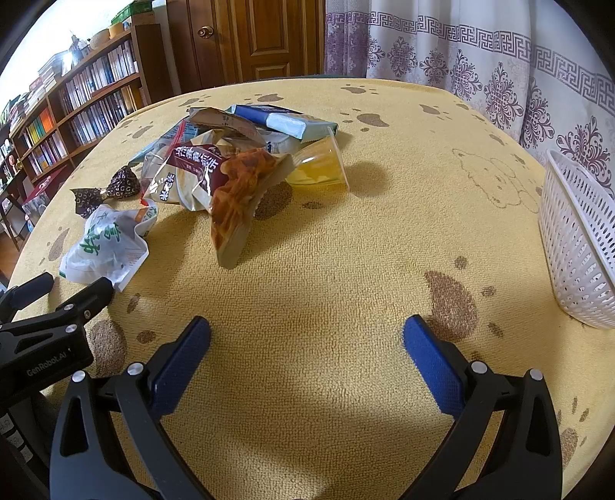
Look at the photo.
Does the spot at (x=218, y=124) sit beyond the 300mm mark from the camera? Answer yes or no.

no

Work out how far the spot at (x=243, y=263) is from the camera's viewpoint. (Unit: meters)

0.135m

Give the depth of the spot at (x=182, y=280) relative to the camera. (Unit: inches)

5.0in

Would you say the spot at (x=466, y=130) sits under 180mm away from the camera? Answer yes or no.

no

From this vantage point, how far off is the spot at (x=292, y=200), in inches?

6.5in

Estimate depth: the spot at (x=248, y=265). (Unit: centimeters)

13.4cm

